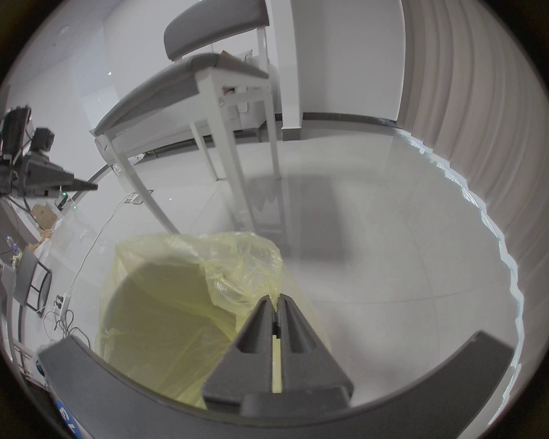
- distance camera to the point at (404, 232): 400 mm
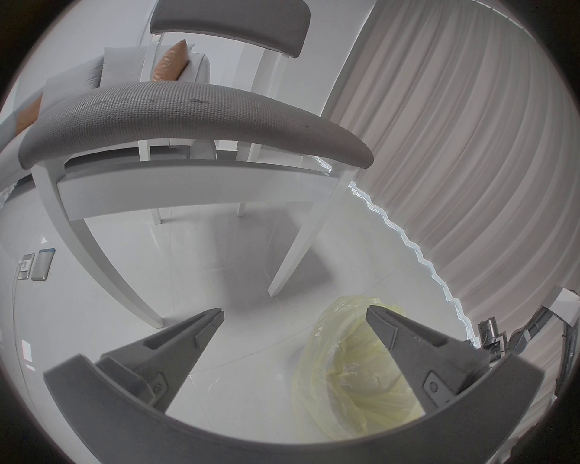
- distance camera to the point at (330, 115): 1552 mm
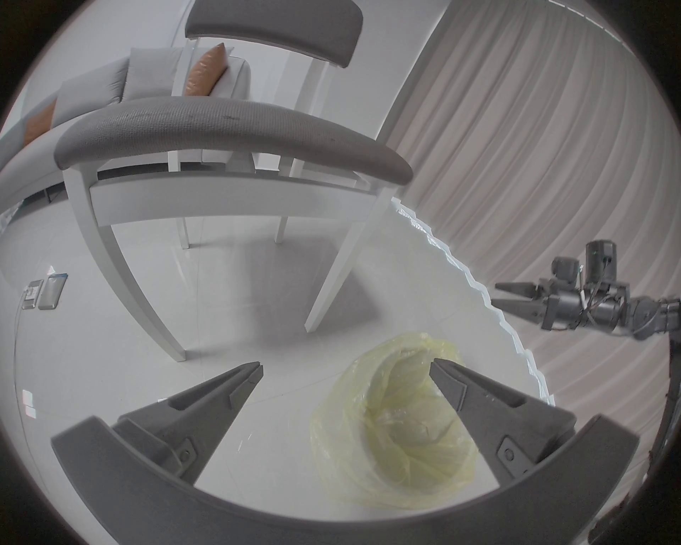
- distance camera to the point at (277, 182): 159 mm
